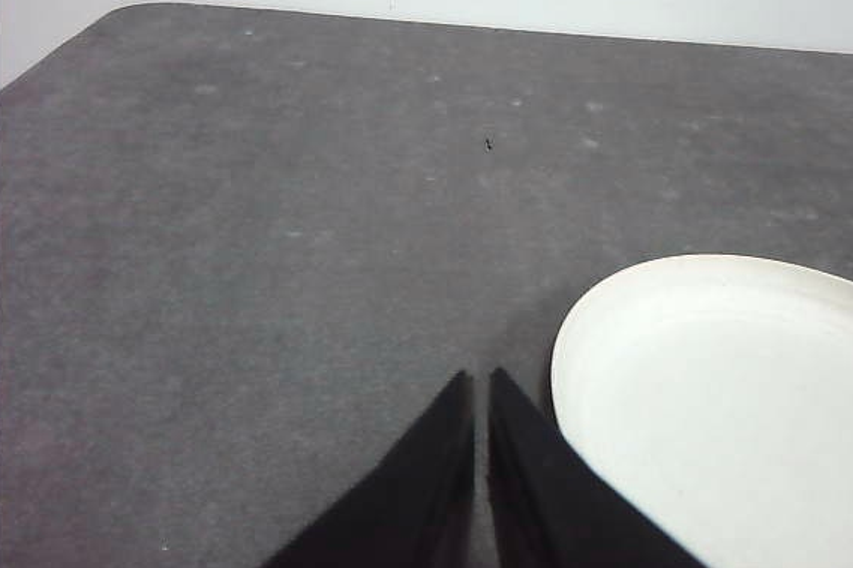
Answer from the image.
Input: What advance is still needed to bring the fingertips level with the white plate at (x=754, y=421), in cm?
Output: 13.1cm
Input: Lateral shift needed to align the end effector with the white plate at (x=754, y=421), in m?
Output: right by 0.111m
